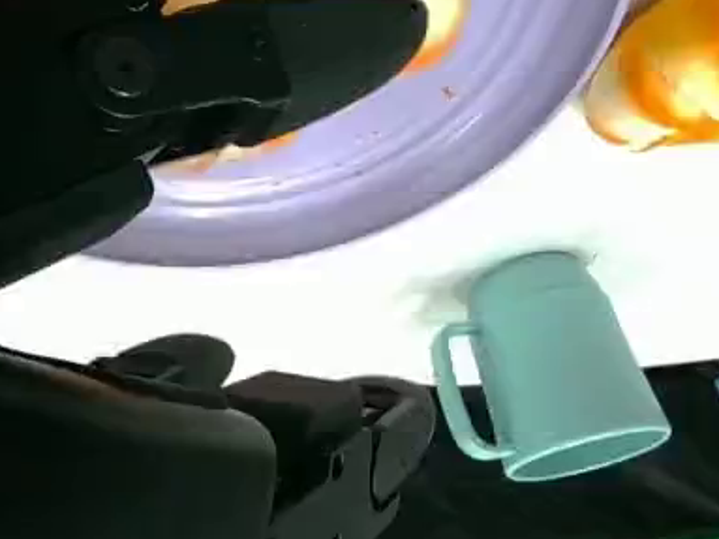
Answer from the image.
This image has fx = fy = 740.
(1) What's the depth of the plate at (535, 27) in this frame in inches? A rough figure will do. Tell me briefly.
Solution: Maybe 9 inches.
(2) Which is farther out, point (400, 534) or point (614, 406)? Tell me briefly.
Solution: That would be point (400, 534).
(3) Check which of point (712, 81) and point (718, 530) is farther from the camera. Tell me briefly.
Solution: My answer is point (718, 530).
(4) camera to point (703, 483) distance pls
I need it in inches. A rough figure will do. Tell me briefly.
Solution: Depth: 37 inches.
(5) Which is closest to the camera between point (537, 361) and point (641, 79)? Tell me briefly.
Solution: Should be point (641, 79).
